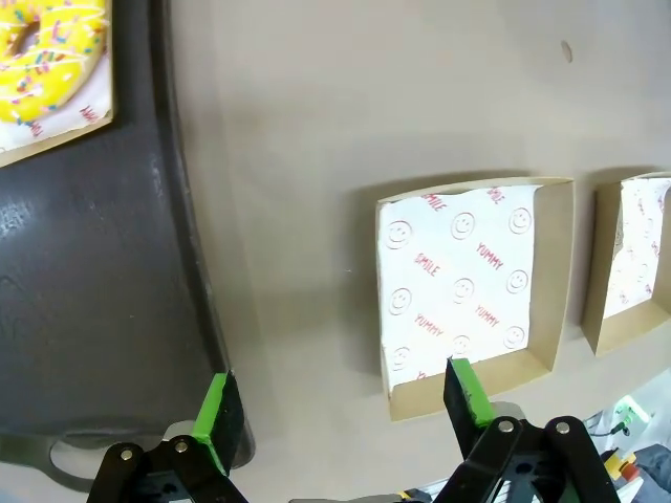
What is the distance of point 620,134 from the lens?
230 millimetres

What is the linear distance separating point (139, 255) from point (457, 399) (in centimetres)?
17.9

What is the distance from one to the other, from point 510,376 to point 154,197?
26.2cm

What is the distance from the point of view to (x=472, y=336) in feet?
0.83

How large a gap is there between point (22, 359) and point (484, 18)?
39.0 cm

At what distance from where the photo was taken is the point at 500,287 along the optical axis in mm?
246

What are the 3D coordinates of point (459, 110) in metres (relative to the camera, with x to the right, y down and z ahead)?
(0.074, -0.087, 0.206)

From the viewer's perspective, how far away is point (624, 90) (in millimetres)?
220

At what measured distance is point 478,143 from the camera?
8.42 inches

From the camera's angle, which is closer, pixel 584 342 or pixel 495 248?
pixel 495 248

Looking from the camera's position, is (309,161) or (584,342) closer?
(309,161)

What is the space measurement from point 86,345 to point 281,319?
132mm

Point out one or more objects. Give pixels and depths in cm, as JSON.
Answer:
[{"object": "boxed yellow donut", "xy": [47, 53], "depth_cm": 12.3}]

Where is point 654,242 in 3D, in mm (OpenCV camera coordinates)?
(304, -13, 268)

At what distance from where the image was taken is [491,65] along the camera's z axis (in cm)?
20.1

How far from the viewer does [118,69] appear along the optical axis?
0.17 meters

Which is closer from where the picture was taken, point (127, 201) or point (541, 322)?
point (127, 201)

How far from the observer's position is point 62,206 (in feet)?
0.59
